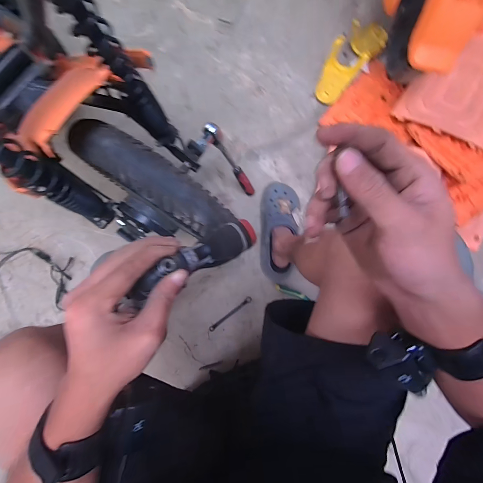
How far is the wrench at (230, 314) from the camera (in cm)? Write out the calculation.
Edges: (209, 331), (251, 297)
Physical size across the view ≈ 15.1 cm
Size in pixels = √((251 − 209)² + (331 − 297)²) = 54 px
Focal length ≈ 260 px
Depth = focal length × physical size / size in pixels = 260 × 15.1 / 54 = 72.7 cm
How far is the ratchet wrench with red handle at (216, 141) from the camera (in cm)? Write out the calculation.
Edges: (204, 125), (254, 193)
Physical size across the view ≈ 21.5 cm
Size in pixels = √((254 − 204)² + (193 − 125)²) = 84 px
Depth = focal length × physical size / size in pixels = 260 × 21.5 / 84 = 66.5 cm
